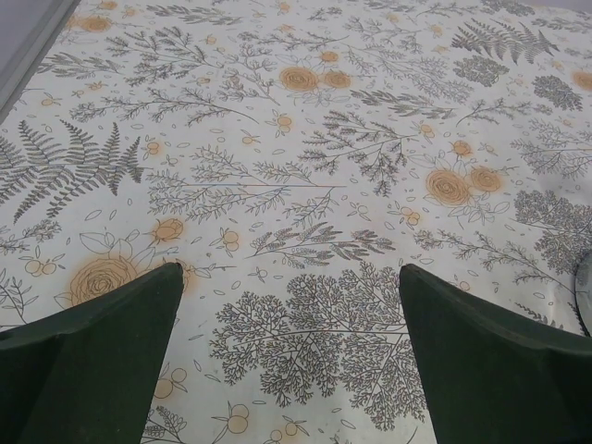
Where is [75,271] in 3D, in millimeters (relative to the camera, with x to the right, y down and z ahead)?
(-147, 29, 235)

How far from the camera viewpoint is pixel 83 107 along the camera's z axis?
0.31 meters

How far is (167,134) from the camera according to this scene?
30.6 cm

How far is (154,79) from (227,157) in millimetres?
121

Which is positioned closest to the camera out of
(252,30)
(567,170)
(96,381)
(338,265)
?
(96,381)

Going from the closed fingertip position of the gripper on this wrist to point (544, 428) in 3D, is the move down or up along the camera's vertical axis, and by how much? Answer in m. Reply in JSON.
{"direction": "down", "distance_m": 0.020}

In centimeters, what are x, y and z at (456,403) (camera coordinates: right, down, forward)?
(4.4, 4.9, 10.0)

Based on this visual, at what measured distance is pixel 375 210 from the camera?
0.954 ft

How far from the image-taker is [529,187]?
12.84 inches

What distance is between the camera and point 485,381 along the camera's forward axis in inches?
3.33

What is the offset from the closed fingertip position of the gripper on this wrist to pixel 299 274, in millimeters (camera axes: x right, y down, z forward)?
(4, 15, 104)

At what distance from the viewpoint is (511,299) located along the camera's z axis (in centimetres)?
26.3

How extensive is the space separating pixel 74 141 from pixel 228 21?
22.6cm

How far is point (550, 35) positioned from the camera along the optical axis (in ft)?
1.58

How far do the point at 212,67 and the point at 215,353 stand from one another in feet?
0.92

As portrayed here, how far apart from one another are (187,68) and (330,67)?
14.8cm

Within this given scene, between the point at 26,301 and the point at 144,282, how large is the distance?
15.8 centimetres

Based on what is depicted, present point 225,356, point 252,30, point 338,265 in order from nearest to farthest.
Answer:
point 225,356
point 338,265
point 252,30

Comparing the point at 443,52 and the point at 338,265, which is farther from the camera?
the point at 443,52

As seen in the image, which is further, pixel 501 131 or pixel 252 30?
pixel 252 30

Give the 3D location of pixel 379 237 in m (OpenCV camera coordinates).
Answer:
(0.063, 0.008, 0.278)

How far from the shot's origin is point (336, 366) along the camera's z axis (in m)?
0.22

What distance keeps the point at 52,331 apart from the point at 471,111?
0.41 meters

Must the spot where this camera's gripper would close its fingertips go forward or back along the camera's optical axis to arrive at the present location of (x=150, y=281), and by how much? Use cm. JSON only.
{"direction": "back", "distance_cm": 2.9}

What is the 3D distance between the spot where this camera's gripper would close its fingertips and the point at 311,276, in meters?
0.11

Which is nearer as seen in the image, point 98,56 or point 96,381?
point 96,381

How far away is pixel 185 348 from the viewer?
0.22m
